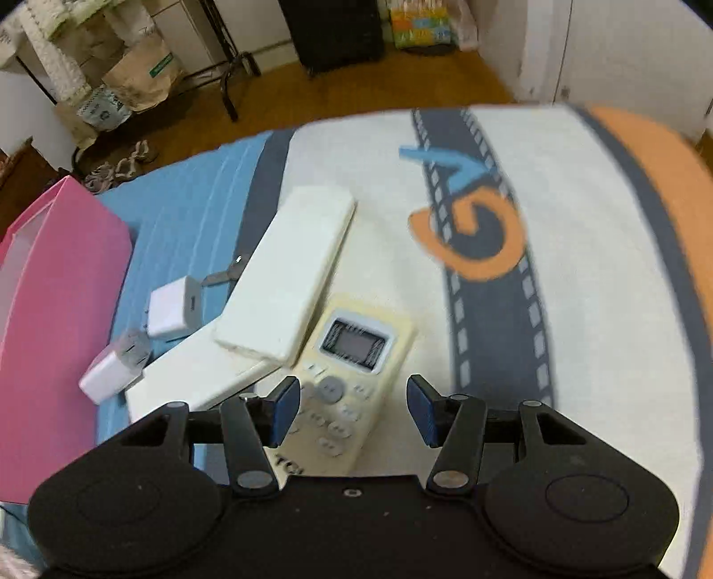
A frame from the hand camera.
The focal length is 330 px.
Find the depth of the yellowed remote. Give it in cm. ~17.7 centimetres.
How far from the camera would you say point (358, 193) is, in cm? ~24.0 centimetres.
